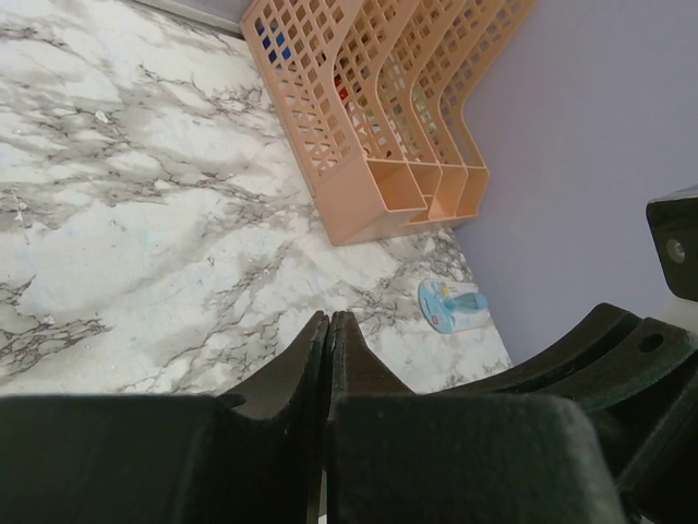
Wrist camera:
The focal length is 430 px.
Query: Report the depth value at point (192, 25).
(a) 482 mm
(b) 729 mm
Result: (a) 482 mm
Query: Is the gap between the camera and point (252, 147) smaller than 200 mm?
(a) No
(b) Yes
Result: (a) No
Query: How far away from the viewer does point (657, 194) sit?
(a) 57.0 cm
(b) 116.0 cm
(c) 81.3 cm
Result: (a) 57.0 cm
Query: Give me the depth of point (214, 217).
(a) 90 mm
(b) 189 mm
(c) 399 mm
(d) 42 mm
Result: (c) 399 mm
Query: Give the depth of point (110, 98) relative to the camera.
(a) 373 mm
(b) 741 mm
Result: (a) 373 mm
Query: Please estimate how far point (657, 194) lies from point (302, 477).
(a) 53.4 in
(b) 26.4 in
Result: (b) 26.4 in
